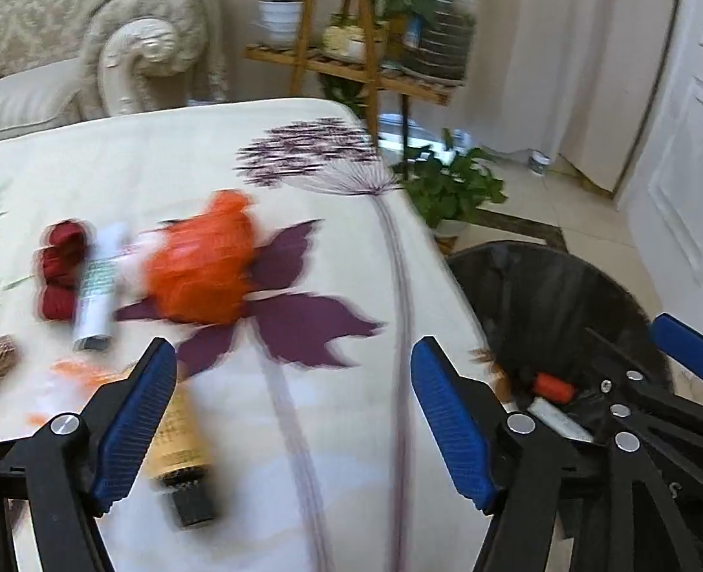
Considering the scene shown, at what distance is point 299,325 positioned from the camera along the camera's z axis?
0.193m

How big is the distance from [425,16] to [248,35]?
0.845 meters

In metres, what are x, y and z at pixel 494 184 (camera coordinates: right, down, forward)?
(0.374, -0.249, 0.959)

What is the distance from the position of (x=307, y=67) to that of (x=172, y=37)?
13.87 inches

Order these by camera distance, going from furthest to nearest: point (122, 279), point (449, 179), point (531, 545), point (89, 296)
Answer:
point (449, 179) > point (122, 279) > point (89, 296) > point (531, 545)

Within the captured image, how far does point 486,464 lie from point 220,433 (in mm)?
117

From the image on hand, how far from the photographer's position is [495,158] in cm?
161.8

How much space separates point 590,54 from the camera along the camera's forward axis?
1175 millimetres

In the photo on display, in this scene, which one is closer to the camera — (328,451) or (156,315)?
(328,451)

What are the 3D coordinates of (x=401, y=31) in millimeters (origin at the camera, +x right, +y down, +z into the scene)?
(146, -620, 841)

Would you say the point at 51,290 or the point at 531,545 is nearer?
the point at 531,545

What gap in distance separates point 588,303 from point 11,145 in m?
0.630

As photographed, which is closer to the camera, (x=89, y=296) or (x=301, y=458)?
(x=301, y=458)

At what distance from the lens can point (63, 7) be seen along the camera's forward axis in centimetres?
90.0

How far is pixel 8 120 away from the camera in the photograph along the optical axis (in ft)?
2.101

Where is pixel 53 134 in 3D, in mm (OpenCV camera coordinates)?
(-305, -152, 305)

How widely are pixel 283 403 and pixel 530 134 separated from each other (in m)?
1.693

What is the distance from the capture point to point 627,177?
4.592 ft

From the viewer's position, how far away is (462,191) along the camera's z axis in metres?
0.953

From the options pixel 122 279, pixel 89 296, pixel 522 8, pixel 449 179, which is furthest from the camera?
pixel 522 8

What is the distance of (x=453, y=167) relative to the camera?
38.63 inches

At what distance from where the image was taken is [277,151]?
11.90 inches
